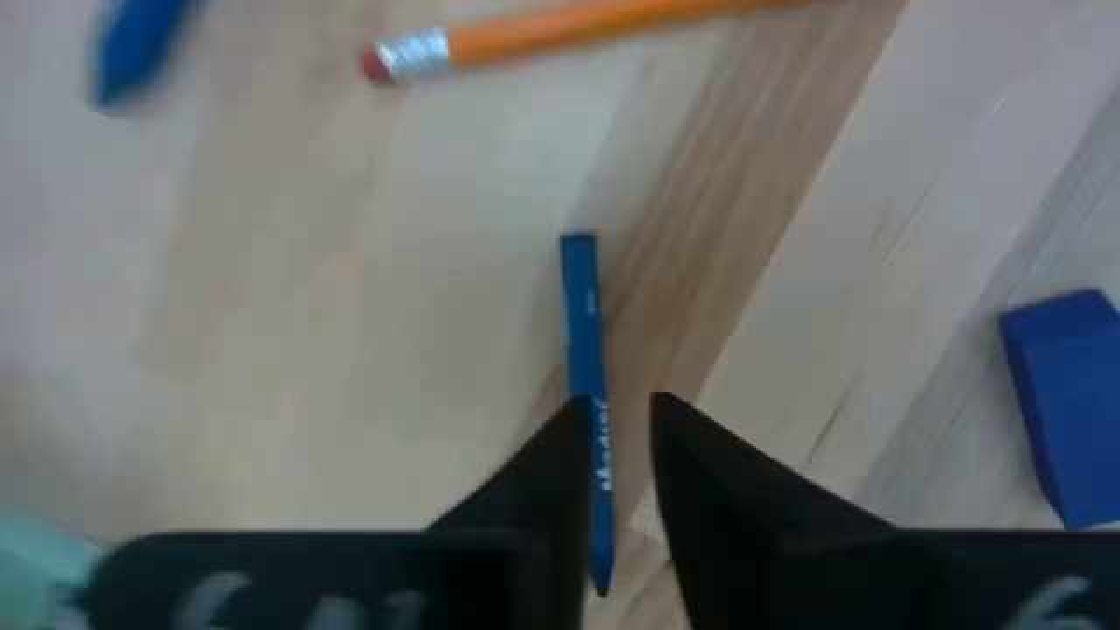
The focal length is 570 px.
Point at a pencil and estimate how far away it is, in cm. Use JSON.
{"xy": [433, 51], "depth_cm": 11.9}
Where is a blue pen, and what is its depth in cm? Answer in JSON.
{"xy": [578, 244], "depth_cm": 12.4}
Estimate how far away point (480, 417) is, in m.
0.135
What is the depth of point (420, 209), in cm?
12.7
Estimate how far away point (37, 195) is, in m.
0.133
